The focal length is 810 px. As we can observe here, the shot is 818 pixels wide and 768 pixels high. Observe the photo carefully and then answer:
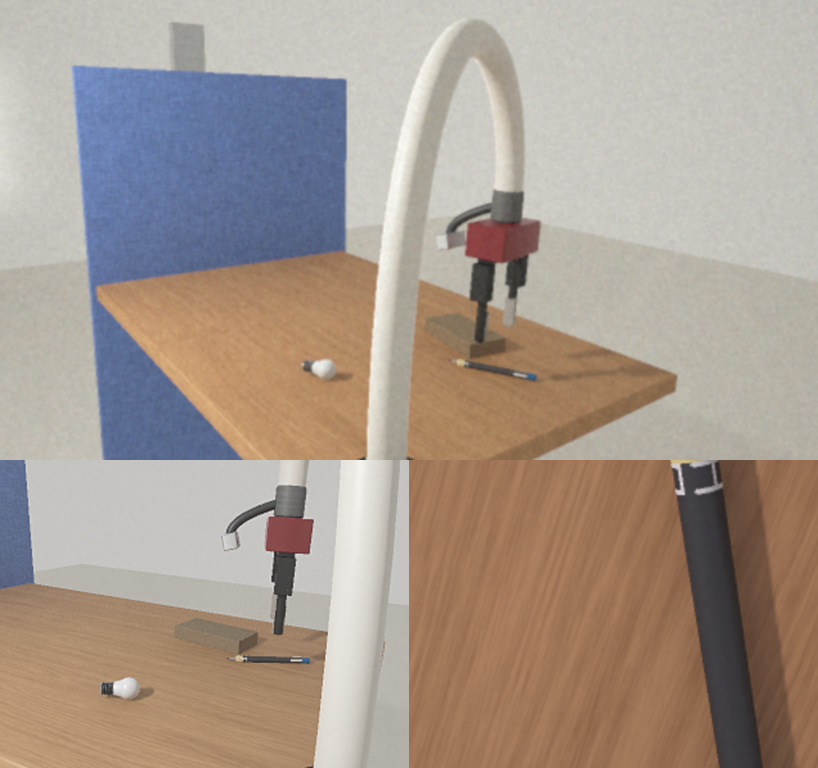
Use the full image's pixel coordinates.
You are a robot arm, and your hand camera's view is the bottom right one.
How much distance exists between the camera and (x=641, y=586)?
189mm

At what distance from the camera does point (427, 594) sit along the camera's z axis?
192 millimetres

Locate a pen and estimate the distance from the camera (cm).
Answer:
(720, 630), 18.0 cm

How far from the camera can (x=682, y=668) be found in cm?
19.5

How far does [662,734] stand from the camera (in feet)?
0.66

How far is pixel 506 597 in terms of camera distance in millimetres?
192

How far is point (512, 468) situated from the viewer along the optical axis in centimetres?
18.2

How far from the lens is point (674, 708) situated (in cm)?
19.9

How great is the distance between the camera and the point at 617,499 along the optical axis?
18.3 cm
